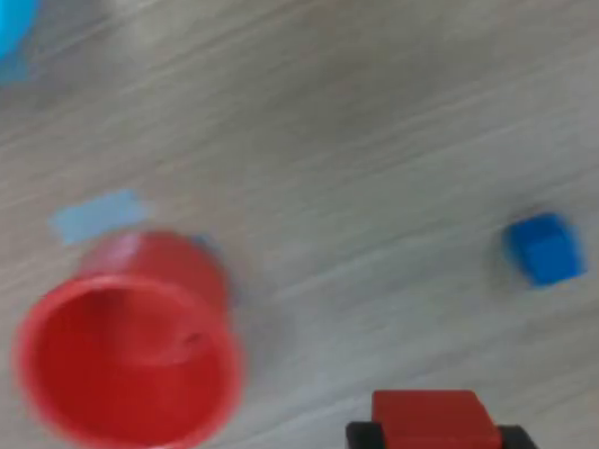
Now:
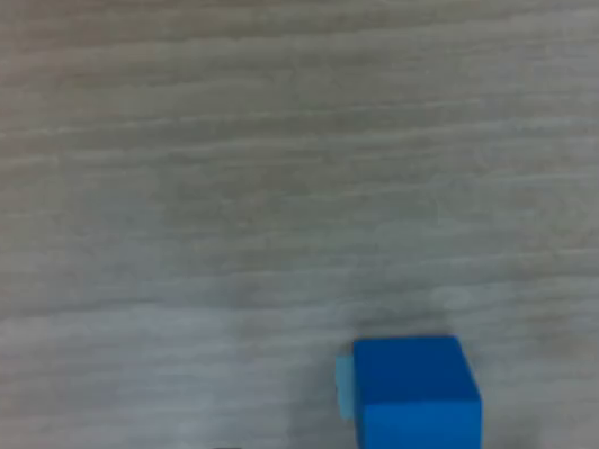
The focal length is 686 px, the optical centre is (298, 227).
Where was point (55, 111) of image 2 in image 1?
[357, 163]
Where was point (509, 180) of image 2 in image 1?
[558, 135]
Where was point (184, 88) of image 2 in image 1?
[408, 138]
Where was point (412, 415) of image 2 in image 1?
[545, 246]
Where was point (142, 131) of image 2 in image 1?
[393, 160]
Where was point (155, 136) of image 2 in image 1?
[400, 161]
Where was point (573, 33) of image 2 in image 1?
[568, 67]
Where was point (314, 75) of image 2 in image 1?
[462, 116]
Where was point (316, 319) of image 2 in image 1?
[486, 222]
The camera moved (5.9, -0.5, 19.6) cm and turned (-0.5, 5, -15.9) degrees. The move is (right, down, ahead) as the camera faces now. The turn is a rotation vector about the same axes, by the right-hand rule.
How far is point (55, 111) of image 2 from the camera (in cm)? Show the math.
Same point in image 1: (357, 163)
Lens distortion: small
Without the rotation = (357, 163) rotated by (0.5, -5, 15.9) degrees = (314, 168)
Disparity in x = 314 − 55 = 259 px
Pixels from centre = 314 − 298 = 16 px
Depth = (focal length × move right − pixels from centre × move ahead) / disparity = (686 × 5.9 − 16 × 19.6) / 259 = (4047.4 − 313.6) / 259 = 3733.8 / 259 = 14.4 cm
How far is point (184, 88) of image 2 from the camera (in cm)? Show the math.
Same point in image 1: (408, 138)
Lens distortion: small
Without the rotation = (408, 138) rotated by (0.5, -5, 15.9) degrees = (369, 158)
Disparity in x = 369 − 184 = 185 px
Pixels from centre = 369 − 298 = 71 px
Depth = (focal length × move right − pixels from centre × move ahead) / disparity = (686 × 5.9 − 71 × 19.6) / 185 = (4047.4 − 1391.6) / 185 = 2655.8 / 185 = 14.4 cm
